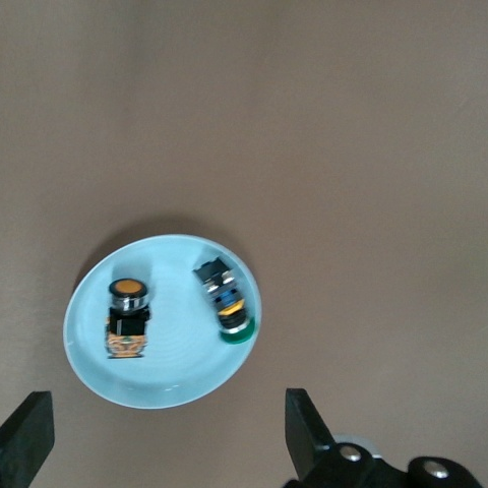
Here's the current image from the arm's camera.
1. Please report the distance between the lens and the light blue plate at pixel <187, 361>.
It's roughly 40.9 centimetres from the lens.
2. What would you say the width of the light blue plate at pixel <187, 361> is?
Maybe 18.2 centimetres.
